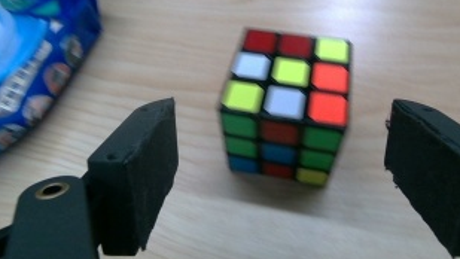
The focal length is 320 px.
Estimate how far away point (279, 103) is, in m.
0.14
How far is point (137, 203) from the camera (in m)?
0.07
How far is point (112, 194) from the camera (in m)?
0.07
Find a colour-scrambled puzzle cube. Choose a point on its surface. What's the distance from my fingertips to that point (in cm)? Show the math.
Where the fingertips would meet: pixel (280, 118), depth ≈ 11.2 cm
Colour-scrambled puzzle cube: pixel (283, 109), depth ≈ 13.9 cm
Ahead = object depth − fingertip depth = 13.9 − 11.2 = 2.7 cm
Right of the fingertips ≈ 0.3 cm
Down from the fingertips ≈ -0.2 cm
Distance = √(ahead² + right² + down²) = √(2.7² + 0.3² + (-0.2)²) = 2.7 cm
